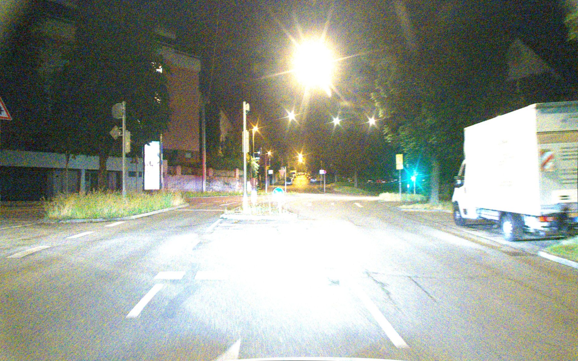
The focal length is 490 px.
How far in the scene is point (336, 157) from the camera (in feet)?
241

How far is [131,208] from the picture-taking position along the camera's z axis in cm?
1790

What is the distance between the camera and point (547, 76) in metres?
31.4

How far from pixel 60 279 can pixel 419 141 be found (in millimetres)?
19481

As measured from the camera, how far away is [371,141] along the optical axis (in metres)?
72.1

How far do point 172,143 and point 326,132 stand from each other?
109 ft

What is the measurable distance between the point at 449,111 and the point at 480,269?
1400 cm

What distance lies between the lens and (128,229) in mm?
14477

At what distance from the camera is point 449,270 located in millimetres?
8366

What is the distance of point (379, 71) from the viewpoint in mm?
25895

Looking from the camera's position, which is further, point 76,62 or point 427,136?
point 76,62

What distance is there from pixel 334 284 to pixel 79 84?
27.4m

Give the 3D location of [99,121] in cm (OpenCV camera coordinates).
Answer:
(-1079, -298, 2701)

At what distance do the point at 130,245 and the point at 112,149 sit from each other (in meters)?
20.9

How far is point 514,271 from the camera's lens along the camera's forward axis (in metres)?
8.29

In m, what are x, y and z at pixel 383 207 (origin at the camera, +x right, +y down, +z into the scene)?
(4.93, 1.54, 26.64)

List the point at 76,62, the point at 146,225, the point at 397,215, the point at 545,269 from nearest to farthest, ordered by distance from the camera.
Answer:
the point at 545,269
the point at 146,225
the point at 397,215
the point at 76,62

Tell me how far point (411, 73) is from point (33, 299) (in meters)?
19.0

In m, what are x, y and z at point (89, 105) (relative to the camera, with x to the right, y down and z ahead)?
(-12.01, -4.04, 28.55)

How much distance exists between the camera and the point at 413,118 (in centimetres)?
2364

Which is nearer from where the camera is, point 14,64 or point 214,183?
point 14,64

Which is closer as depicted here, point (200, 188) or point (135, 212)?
point (135, 212)

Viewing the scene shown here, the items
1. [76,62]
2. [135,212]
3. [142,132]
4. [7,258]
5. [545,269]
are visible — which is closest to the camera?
[545,269]
